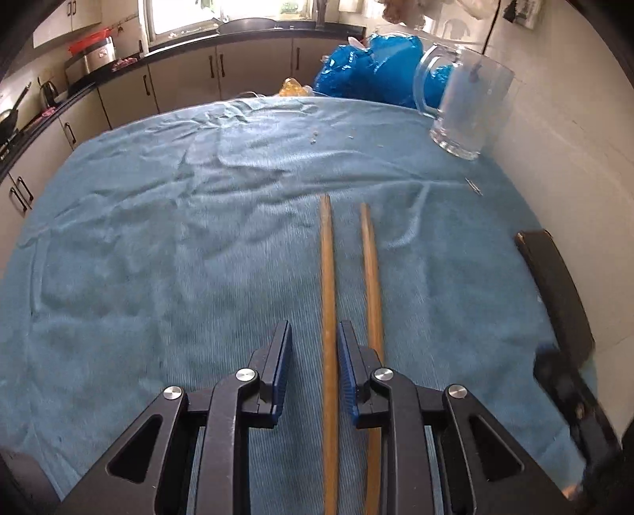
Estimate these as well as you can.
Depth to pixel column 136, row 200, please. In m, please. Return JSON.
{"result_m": 0.173}
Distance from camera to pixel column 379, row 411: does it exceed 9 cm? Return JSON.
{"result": false}
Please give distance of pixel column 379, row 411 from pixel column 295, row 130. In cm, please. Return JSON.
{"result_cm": 26.6}
